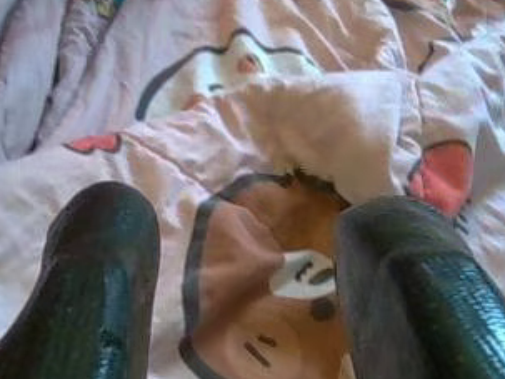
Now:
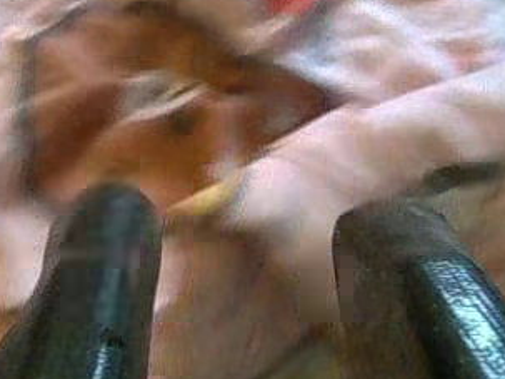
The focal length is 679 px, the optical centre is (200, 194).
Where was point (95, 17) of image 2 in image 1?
[258, 186]
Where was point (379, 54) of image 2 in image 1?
out of view
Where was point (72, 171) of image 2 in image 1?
[222, 336]
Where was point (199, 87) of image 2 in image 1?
hidden
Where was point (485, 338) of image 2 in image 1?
on the gripper
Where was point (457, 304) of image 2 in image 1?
on the gripper
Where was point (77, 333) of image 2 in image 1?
on the gripper
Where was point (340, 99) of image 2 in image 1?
hidden
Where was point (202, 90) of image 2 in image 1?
hidden
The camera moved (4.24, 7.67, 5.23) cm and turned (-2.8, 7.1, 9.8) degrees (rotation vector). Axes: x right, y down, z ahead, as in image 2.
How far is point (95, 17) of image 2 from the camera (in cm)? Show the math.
Match in image 1: (258, 186)
Lens distortion: small
Without the rotation = (258, 186) rotated by (2.8, -7.1, -9.8) degrees = (169, 150)
Disparity in y = 150 − 17 = 133 px
Pixels from centre = 150 − 194 = -44 px
Depth = (focal length × move down − pixels from centre × move ahead) ÷ disparity = (679 × 7.67 − (-44) × 5.23) ÷ 133 = (5207.93 − (-230.12)) ÷ 133 = 5438.05 ÷ 133 = 40.9 cm
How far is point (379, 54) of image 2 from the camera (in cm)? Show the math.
Match in image 1: out of view, so can't triangulate
Estimated depth ≈ 43.3 cm
